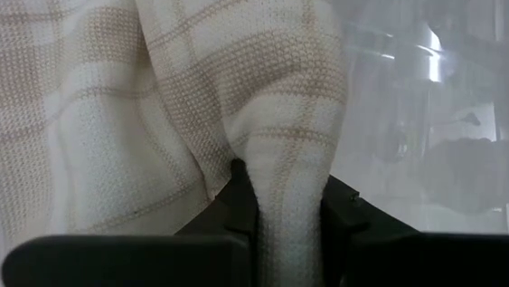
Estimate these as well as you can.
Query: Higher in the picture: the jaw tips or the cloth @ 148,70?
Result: The cloth @ 148,70 is higher in the picture.
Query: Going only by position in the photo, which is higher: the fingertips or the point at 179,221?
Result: In the photo, the fingertips appear higher than the point at 179,221.
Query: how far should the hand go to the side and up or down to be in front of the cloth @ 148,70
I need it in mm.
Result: Slide 51 mm to the left and 37 mm up.
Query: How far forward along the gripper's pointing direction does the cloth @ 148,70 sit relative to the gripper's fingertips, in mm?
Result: Still 22 mm.
